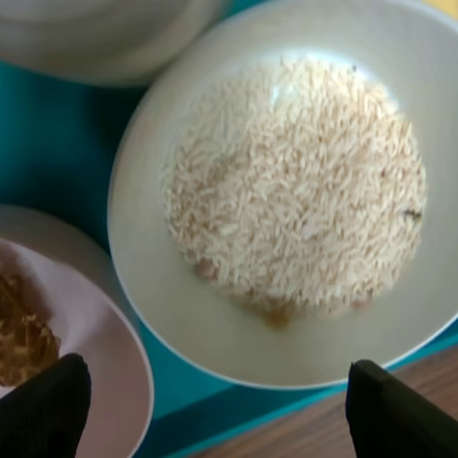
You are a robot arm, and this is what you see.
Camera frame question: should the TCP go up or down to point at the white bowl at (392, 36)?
up
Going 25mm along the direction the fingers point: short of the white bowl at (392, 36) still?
yes
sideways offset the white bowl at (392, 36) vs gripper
right by 47mm
